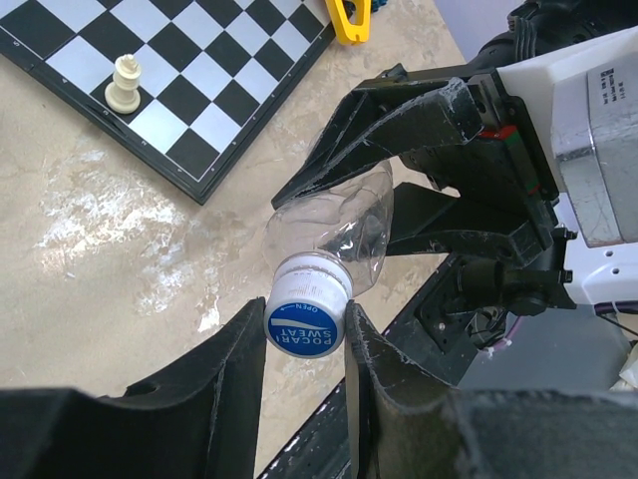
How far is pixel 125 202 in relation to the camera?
0.327 m

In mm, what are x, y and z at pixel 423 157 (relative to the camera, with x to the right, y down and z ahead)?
(53, -46, 211)

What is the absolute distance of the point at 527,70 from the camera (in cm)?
13.0

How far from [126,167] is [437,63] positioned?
18.49 inches

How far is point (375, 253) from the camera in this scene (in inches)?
7.05

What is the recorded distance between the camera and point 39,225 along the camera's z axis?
293 millimetres

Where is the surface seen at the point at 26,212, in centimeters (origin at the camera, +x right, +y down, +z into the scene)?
(-22.6, -2.3, 29.0)

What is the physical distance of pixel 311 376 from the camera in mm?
394

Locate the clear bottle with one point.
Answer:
(344, 231)

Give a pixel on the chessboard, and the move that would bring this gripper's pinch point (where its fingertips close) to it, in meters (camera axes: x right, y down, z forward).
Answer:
(188, 80), offset (-0.116, -0.172, 0.202)

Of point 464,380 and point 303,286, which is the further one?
point 464,380

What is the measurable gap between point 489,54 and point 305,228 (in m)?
0.119

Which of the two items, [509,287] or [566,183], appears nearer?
[566,183]

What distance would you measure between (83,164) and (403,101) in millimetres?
272

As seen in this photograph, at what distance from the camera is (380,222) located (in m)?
0.181

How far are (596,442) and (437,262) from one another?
1.645 feet

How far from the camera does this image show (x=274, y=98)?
1.303 feet

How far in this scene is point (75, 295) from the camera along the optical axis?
0.979 feet

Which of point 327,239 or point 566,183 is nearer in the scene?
point 566,183

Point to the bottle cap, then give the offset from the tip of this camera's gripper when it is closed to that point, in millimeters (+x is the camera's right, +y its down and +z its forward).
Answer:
[307,311], offset (2, -1, -18)
